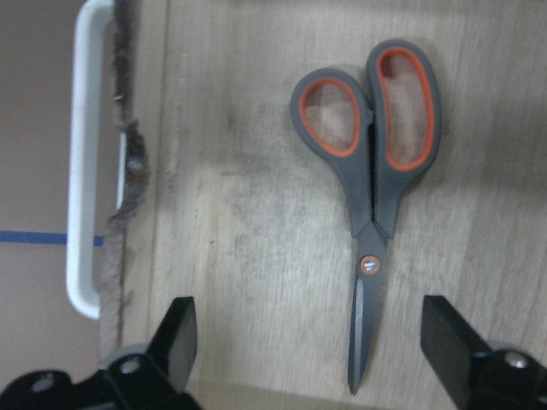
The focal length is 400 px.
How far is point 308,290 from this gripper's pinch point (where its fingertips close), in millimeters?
75

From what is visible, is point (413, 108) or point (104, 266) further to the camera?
point (413, 108)

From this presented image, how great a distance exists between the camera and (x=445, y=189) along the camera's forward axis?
0.218 meters

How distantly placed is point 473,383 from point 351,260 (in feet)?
0.481

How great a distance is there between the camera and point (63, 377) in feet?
0.304

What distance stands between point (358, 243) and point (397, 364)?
7.8 centimetres

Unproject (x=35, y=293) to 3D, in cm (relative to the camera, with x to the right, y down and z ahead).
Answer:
(-21.4, 7.8, 34.7)

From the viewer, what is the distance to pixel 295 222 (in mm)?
229

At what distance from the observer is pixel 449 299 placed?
22.5 centimetres

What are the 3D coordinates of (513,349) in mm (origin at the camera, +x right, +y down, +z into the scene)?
(59, 37, 101)

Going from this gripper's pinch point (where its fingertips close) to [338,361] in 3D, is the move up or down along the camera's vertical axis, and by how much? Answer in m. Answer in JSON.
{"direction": "down", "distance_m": 0.055}

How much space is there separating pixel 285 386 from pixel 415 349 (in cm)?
8.1

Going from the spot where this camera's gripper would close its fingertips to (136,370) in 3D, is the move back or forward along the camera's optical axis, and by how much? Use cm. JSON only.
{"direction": "back", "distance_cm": 6.5}

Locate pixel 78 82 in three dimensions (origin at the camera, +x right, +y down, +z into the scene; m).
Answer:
(-0.097, -0.058, 0.191)

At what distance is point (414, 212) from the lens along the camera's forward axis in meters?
0.221

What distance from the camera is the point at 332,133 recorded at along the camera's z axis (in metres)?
0.220

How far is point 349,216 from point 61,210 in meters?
0.251

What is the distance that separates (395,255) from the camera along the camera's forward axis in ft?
0.738

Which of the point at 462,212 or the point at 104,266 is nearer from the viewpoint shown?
the point at 104,266

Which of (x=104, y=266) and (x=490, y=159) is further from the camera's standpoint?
(x=490, y=159)

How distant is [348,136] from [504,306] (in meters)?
0.130

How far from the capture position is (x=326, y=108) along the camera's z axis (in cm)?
21.9

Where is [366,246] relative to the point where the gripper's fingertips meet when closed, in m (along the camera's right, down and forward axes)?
(0.036, -0.015, 0.061)

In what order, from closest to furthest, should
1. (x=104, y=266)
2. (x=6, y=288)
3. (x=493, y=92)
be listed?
(x=104, y=266)
(x=493, y=92)
(x=6, y=288)

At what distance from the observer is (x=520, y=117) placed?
211mm

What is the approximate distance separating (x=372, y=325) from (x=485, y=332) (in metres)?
0.065

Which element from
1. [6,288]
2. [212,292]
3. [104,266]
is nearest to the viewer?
[104,266]
